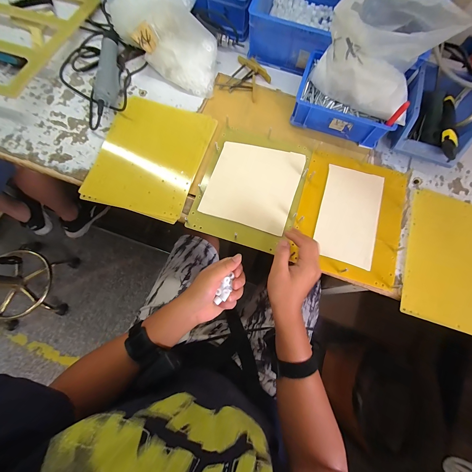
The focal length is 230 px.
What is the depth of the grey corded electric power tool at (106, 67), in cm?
50.5
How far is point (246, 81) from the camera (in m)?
0.519
